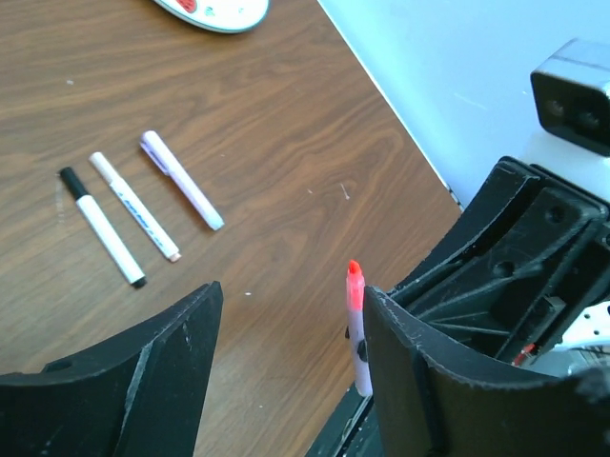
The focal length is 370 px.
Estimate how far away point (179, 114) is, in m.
0.411
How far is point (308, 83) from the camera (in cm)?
55.2
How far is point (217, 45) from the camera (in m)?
0.474
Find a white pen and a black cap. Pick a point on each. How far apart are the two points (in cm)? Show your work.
White pen: at (119, 186), depth ~ 34.3 cm
Black cap: at (69, 176), depth ~ 32.2 cm
Offset across the image ~ 3.5 cm
Depth offset = 34.3 - 32.2 = 2.1 cm
Straight-line distance = sqrt(offset across the image**2 + depth offset**2) = sqrt(3.5**2 + 2.1**2) = 4.1 cm
